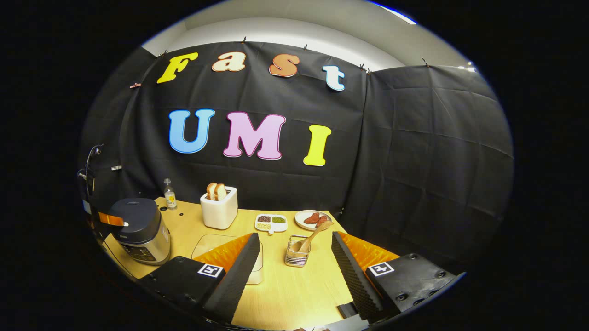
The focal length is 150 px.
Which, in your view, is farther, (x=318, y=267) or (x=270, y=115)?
(x=270, y=115)

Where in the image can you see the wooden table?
(294, 294)

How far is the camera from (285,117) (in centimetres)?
89.1

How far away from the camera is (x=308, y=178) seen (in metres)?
1.029

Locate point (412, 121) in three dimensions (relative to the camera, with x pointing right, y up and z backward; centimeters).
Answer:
(81.0, 37.9, -74.0)

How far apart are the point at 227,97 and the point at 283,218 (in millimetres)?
859

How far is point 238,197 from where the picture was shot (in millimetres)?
879

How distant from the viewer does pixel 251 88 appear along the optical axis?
772mm

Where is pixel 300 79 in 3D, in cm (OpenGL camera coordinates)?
(3.3, 71.4, -86.7)

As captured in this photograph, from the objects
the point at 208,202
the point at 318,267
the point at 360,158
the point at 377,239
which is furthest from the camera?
the point at 360,158

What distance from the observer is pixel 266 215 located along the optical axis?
0.740 meters

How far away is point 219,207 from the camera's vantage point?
0.525 meters

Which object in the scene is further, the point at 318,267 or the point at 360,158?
the point at 360,158

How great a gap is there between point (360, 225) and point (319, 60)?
1531mm

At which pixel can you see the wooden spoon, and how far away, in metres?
[323, 225], 0.454 metres

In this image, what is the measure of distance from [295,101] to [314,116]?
0.175 m

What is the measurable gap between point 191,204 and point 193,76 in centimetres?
93.7

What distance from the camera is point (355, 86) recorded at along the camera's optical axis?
1.035 metres

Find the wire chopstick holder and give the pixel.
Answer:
(295, 258)

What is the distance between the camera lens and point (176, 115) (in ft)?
2.074

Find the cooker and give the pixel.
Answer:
(143, 230)
